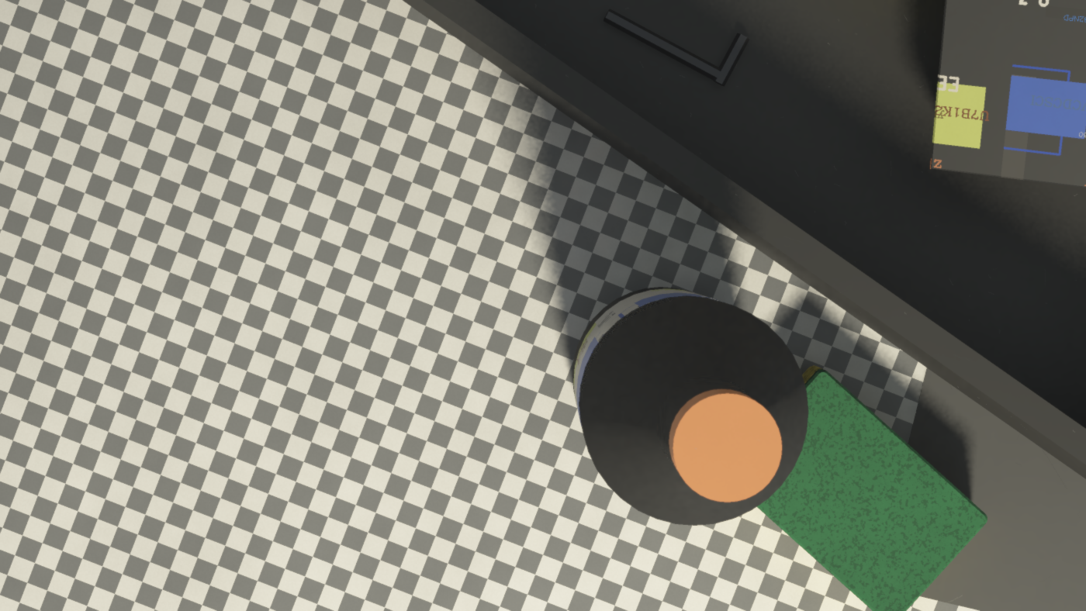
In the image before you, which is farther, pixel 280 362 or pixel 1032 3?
pixel 280 362

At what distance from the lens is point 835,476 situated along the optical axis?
2.667 feet

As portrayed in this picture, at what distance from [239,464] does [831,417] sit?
25.2 centimetres

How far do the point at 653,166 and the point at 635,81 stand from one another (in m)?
0.06

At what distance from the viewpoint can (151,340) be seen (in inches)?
33.12

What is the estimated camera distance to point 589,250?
0.84m

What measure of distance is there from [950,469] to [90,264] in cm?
37.9

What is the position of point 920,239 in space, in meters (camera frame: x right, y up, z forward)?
(0.161, 0.028, 0.837)

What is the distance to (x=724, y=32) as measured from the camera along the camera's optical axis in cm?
83.4

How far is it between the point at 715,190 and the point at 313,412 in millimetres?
204

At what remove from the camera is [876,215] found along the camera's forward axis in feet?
2.74

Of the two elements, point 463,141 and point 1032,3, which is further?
point 463,141

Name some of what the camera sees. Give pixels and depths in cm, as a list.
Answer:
- bottle (688, 405): 55.0 cm

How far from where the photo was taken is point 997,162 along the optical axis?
2.570 feet

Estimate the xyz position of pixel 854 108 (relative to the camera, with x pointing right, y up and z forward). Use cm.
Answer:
(13.2, 8.4, 83.5)

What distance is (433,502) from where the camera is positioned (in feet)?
2.77

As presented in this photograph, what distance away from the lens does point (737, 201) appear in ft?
2.51
